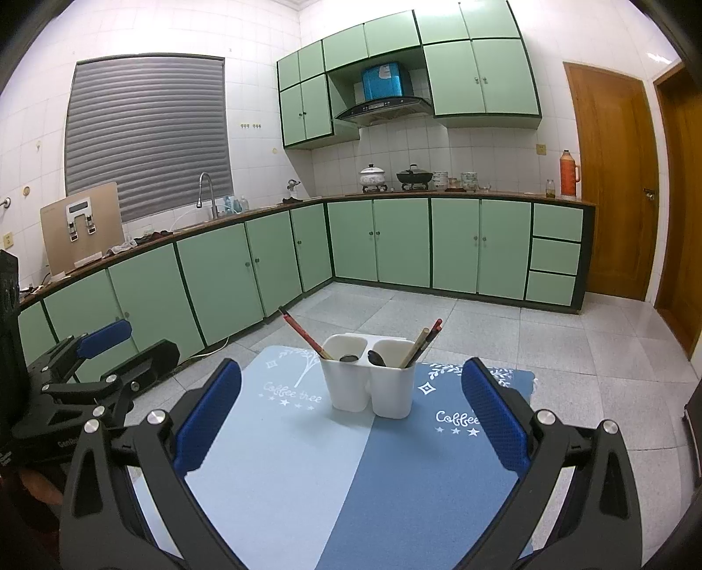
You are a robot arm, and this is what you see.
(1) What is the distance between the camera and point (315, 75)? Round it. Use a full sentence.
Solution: Relative to the camera, point (315, 75) sits at a depth of 191 cm.
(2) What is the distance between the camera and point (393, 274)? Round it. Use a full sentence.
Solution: Relative to the camera, point (393, 274) sits at a depth of 219 cm.
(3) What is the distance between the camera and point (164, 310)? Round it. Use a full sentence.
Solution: Relative to the camera, point (164, 310) sits at a depth of 125 cm.
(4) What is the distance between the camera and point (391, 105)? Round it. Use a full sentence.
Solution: Relative to the camera, point (391, 105) sits at a depth of 172 cm.
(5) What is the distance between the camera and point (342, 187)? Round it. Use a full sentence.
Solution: Relative to the camera, point (342, 187) sits at a depth of 275 cm.
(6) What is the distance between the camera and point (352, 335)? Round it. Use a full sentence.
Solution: Relative to the camera, point (352, 335) sits at a depth of 46 cm.
